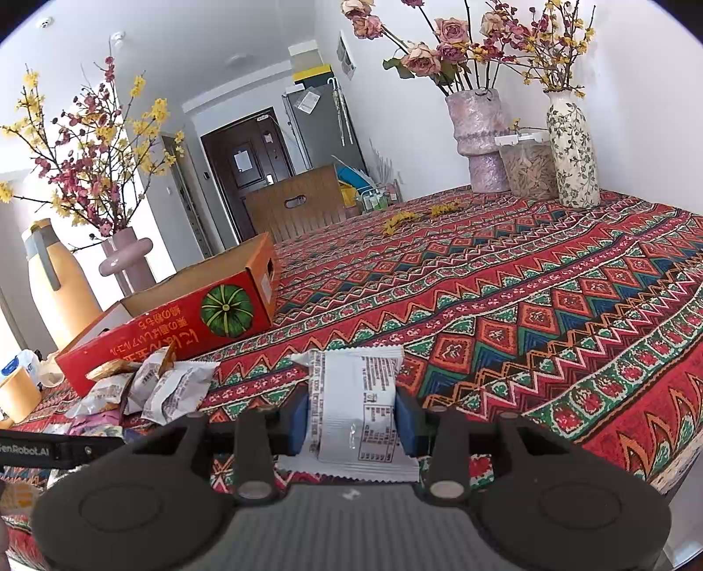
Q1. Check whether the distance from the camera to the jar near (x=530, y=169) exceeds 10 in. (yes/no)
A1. Yes

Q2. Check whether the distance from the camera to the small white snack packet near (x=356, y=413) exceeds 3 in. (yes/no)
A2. Yes

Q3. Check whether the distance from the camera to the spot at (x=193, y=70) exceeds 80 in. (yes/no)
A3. Yes

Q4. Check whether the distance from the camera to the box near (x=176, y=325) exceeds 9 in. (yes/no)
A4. Yes

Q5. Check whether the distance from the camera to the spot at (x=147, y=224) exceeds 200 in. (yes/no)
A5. No

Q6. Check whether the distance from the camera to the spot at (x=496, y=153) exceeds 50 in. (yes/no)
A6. No

